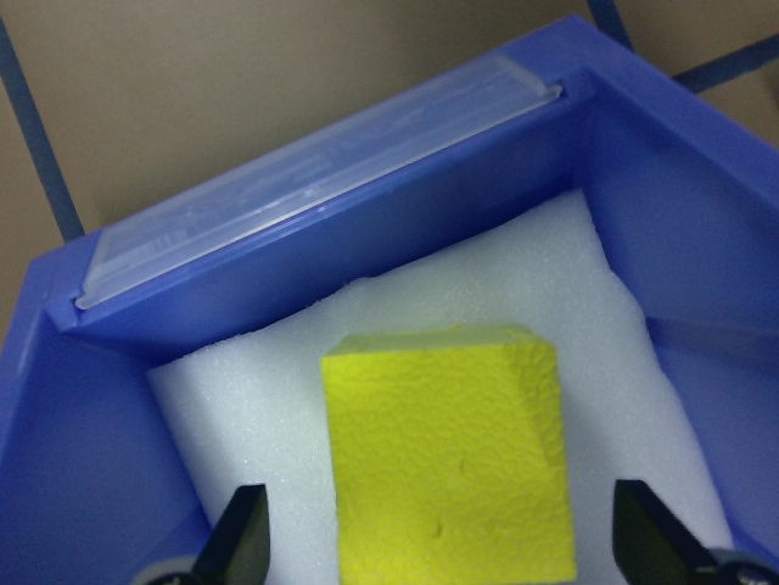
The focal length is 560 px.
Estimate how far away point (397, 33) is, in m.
0.234
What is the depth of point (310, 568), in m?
0.203
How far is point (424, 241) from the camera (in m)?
0.199
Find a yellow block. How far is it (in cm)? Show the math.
Pixel: (449, 457)
Edge pixels: (333, 469), (565, 449)
Size in the image = √((565 - 333)² + (469 - 449)²) = 233 px
Real size ≈ 5.8 cm
Distance from the camera = focal length × real size / size in the image = 560 × 5.8 / 233 = 13.9 cm
